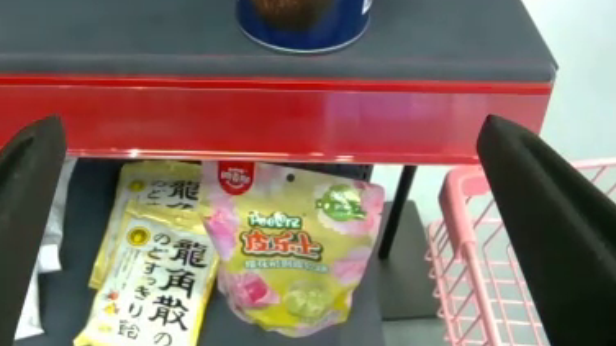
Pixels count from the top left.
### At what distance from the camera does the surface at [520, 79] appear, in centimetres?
Roughly 28.1 centimetres.

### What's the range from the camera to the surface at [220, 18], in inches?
I'd estimate 10.6 inches.

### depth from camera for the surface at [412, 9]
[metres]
Close to 0.293 metres.

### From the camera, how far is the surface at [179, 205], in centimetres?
67.1 centimetres from the camera.

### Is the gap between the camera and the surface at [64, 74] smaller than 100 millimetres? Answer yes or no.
No

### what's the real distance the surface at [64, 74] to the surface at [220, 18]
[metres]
It comes to 0.084 metres.

